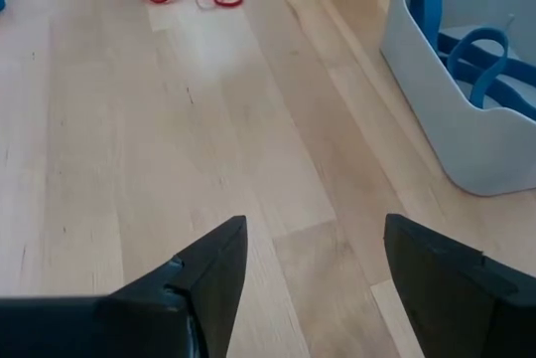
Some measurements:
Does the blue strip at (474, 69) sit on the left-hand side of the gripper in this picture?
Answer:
No
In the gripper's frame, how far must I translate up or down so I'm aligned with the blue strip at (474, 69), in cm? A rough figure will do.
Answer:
up 5
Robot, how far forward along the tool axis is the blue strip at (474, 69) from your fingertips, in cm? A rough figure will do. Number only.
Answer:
20
